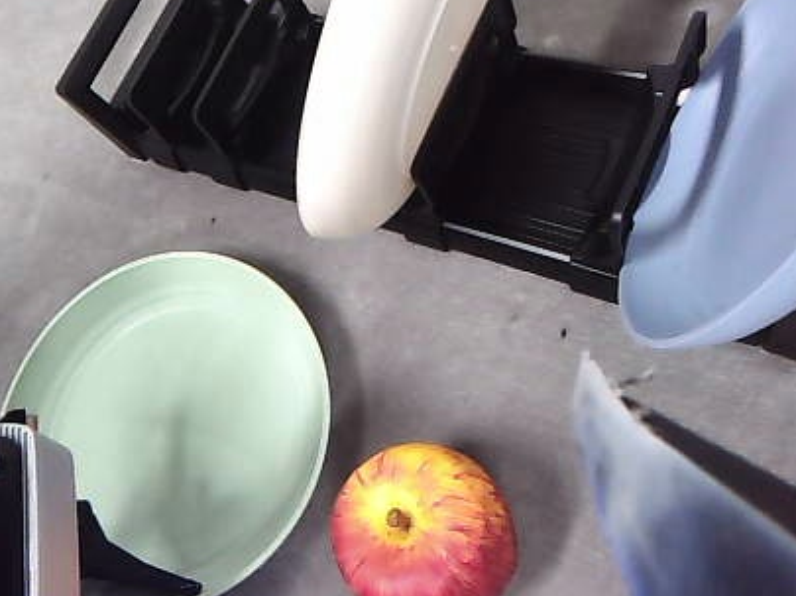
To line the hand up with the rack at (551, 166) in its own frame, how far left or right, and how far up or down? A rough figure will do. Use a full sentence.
To center the rack at (551, 166) on the tool axis, the gripper moves 132 millimeters to the right and 59 millimeters down.
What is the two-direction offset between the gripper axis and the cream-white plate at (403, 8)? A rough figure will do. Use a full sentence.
Aligning the claw with the cream-white plate at (403, 8) in the gripper frame takes 40 millimeters to the right and 33 millimeters up.
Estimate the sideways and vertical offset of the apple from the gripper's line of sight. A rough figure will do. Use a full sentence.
Centering the claw on the apple means moving it 52 millimeters to the right and 163 millimeters down.
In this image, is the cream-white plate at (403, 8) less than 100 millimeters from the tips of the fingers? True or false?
False
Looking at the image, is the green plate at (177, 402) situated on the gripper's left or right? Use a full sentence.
To reach the green plate at (177, 402), the hand has to go left.
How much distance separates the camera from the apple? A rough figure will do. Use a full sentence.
The distance between the camera and the apple comes out to 346 millimeters.
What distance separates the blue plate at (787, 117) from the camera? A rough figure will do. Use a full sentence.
From the viewpoint of this photo, the blue plate at (787, 117) is 357 millimeters away.
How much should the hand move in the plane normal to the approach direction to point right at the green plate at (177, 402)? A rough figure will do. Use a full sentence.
The in-plane displacement from the gripper axis to the green plate at (177, 402) amounts to 60 millimeters to the left and 187 millimeters down.
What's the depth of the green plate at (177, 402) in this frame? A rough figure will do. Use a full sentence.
The distance from the camera to the green plate at (177, 402) is 479 millimeters.
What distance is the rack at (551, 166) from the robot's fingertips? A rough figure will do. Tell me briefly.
Straight-line range from the fingertips to the rack: 345 millimeters.
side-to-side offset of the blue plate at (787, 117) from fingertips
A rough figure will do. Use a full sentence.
Measured left/right from the fingertips, the blue plate at (787, 117) sits 199 millimeters to the right.
